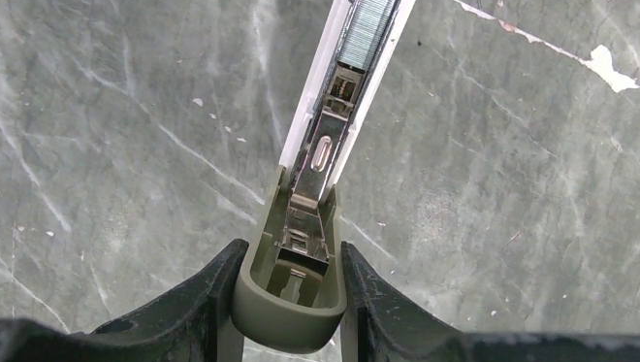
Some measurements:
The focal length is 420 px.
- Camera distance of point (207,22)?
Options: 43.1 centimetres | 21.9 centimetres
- 21.9 centimetres
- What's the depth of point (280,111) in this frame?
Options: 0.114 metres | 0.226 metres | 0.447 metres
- 0.226 metres
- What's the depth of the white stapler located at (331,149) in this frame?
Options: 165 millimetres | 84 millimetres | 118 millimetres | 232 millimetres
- 165 millimetres
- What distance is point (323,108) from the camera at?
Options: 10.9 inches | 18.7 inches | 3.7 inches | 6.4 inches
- 6.4 inches
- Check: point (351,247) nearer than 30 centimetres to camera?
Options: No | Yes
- Yes
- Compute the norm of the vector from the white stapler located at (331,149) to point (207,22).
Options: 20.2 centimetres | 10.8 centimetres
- 10.8 centimetres
